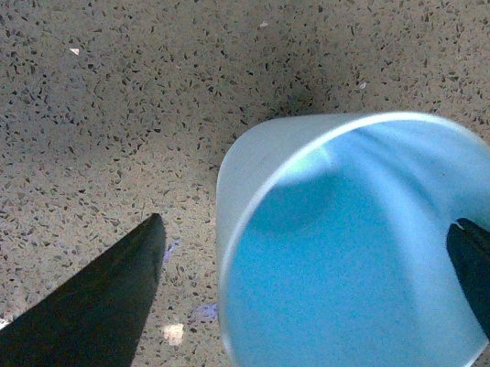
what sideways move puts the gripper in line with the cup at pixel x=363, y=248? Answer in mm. 26 mm right
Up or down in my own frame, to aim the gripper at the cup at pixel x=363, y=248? down
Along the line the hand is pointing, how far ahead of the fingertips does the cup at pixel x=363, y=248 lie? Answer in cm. 2.5 cm
